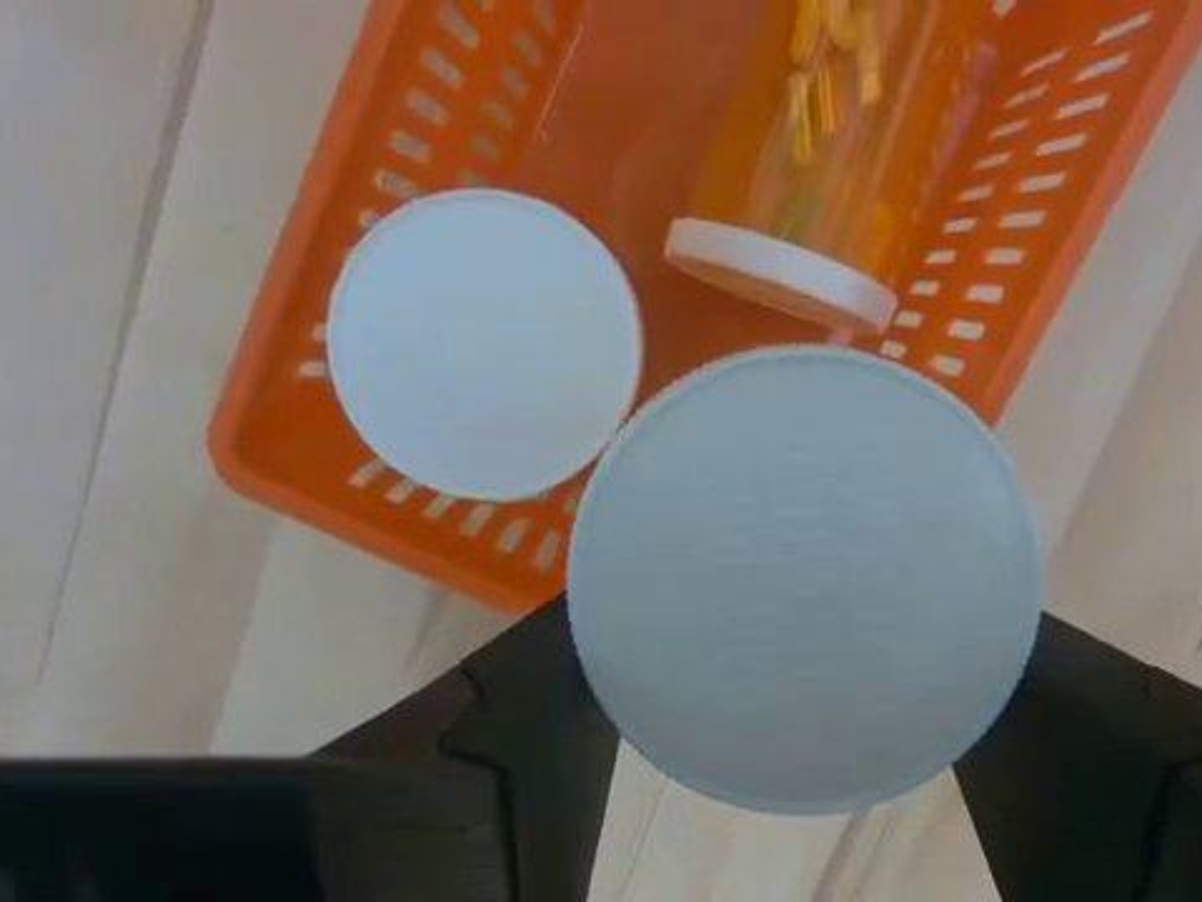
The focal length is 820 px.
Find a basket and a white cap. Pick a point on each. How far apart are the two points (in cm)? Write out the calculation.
Basket: at (487, 98), depth ≈ 15.3 cm
White cap: at (482, 309), depth ≈ 11.6 cm
Offset in the image plane ≈ 4.7 cm
Depth offset = 15.3 - 11.6 = 3.7 cm
Total distance = √(offset in the image plane² + depth offset²) = √(4.7² + 3.7²) = 6.0 cm
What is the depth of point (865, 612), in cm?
7.8
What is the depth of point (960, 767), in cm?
9.2
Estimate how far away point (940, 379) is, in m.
0.14
